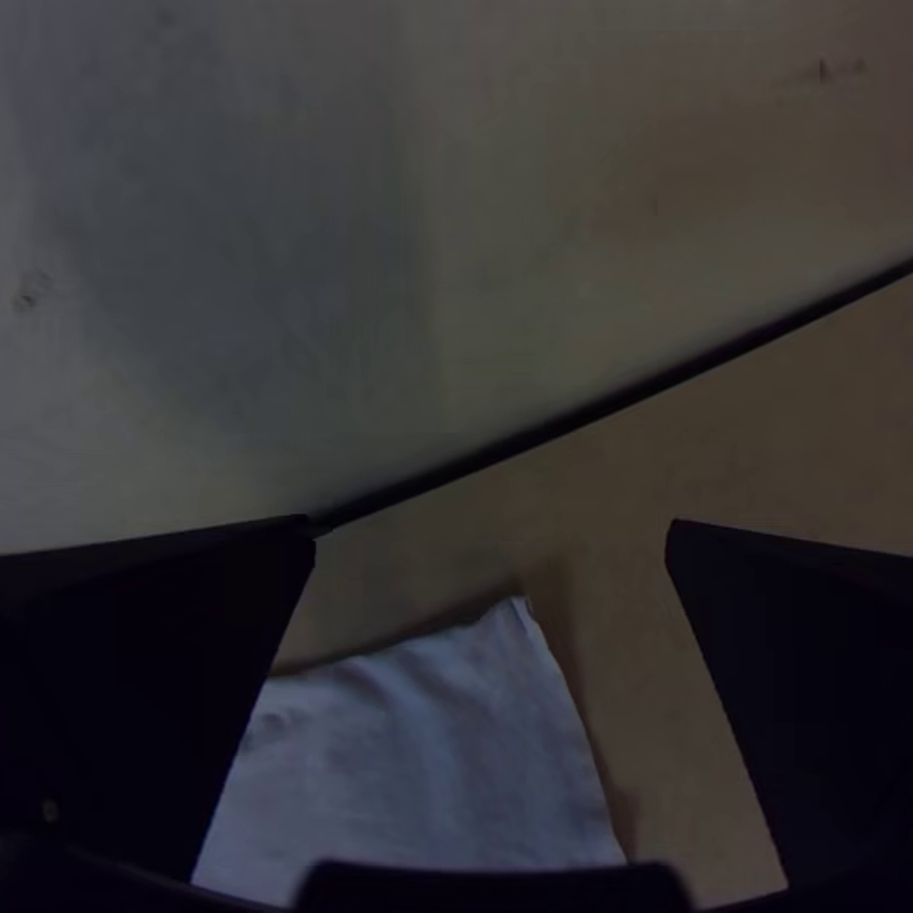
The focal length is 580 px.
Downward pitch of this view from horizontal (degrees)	64 degrees
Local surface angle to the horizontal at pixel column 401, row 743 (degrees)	0 degrees
